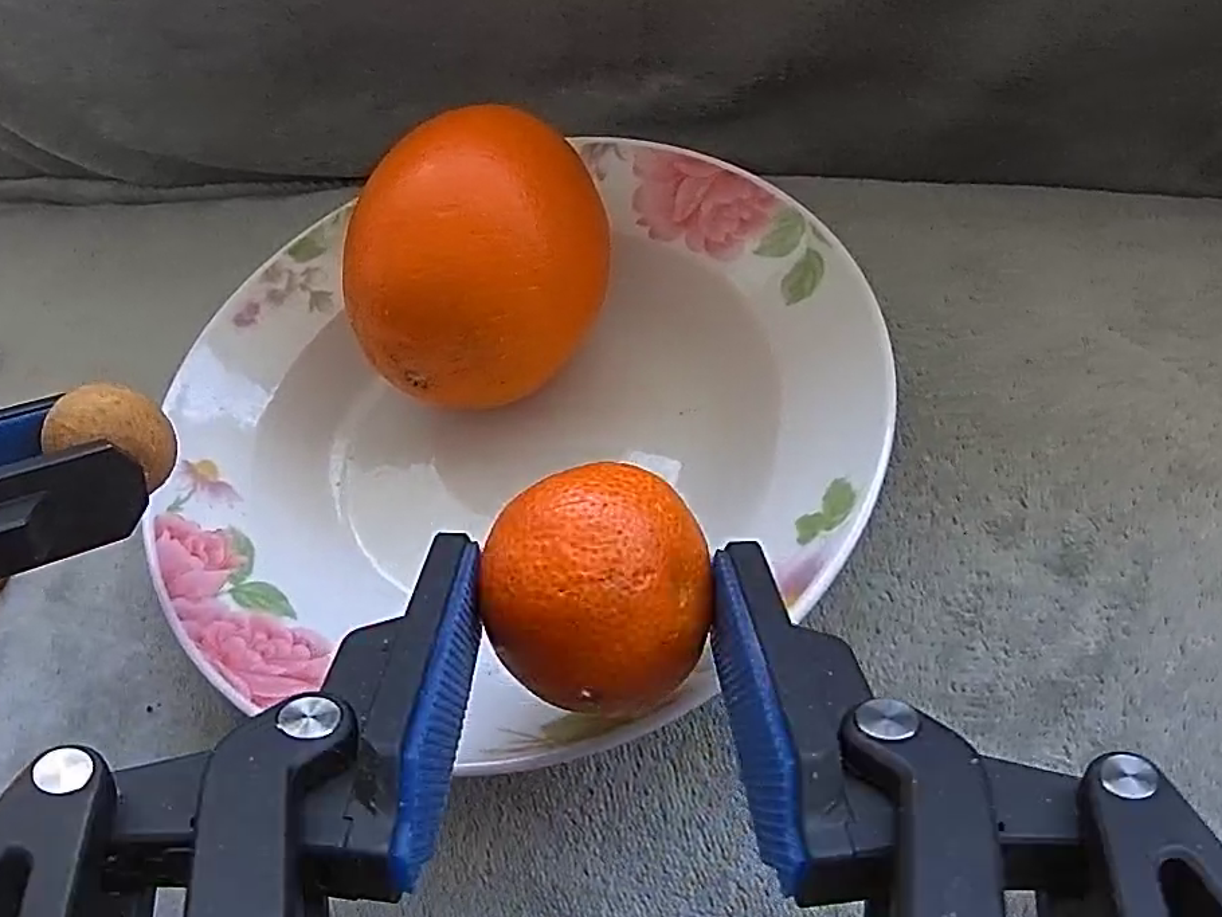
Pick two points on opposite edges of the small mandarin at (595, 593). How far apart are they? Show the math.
Actual size ≈ 3.7 cm
Edge pixels: (595, 463), (595, 716)
Apparent size = 716 - 463 = 253 px
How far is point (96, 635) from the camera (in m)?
0.193
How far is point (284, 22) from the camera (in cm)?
24.6
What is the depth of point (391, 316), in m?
0.182
